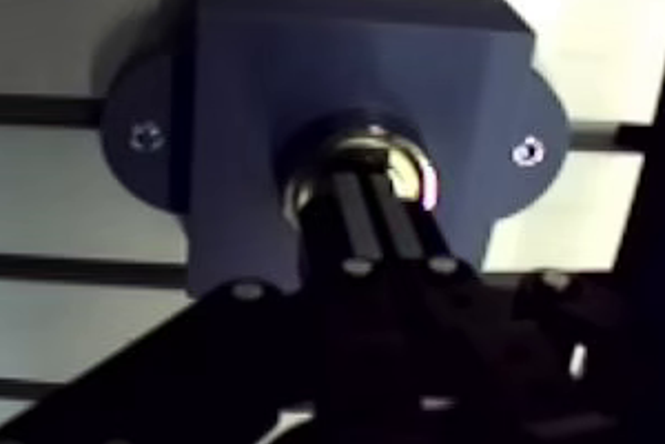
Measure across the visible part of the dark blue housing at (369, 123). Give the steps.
True span ≈ 11.5 cm
Edge pixels: (103, 144), (565, 108)
Span in the image = √((565 − 103)² + (144 − 108)²) = 463 px
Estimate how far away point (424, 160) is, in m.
0.183
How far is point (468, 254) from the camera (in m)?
0.202
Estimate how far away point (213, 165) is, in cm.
19.2
